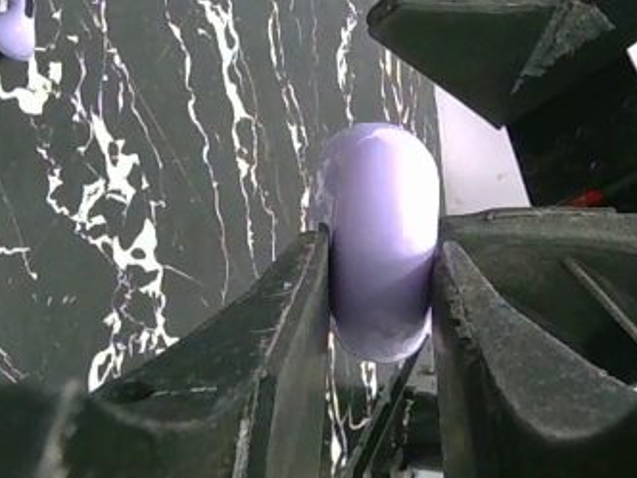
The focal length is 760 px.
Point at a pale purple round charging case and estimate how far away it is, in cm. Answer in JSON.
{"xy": [378, 214], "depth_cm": 13.8}
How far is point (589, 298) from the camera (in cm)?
19.3
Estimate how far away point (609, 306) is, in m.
0.19
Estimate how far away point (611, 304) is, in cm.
18.9
